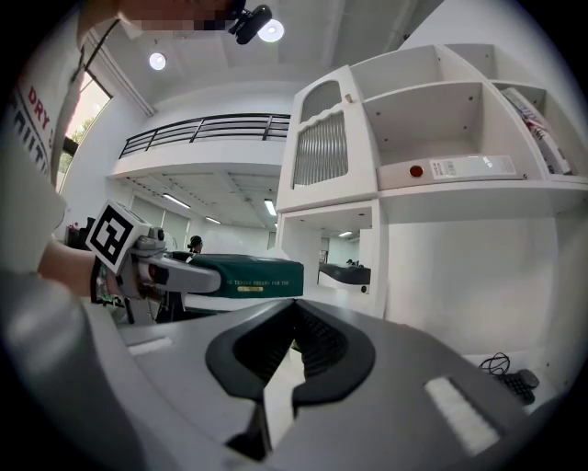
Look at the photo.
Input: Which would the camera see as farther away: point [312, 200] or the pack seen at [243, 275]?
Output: point [312, 200]
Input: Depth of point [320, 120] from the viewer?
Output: approx. 0.385 metres
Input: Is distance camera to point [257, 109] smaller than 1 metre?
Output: no
